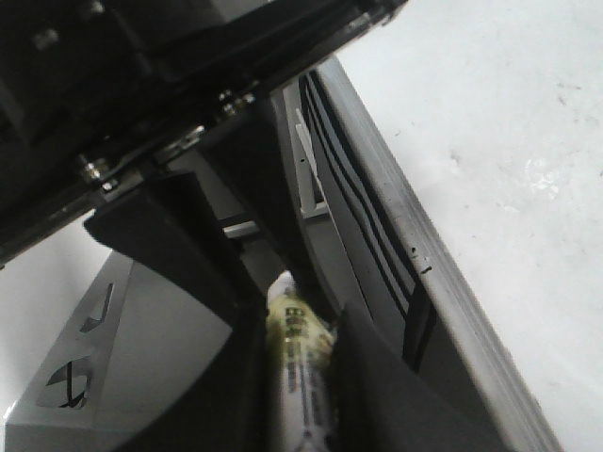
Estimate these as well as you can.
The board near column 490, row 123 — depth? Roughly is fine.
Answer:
24 centimetres
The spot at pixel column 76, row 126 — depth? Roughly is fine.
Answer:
12 centimetres
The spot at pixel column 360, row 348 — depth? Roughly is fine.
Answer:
9 centimetres
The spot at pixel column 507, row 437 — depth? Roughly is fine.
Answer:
19 centimetres
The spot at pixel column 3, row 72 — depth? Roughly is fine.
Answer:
11 centimetres
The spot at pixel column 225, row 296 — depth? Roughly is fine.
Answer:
14 centimetres
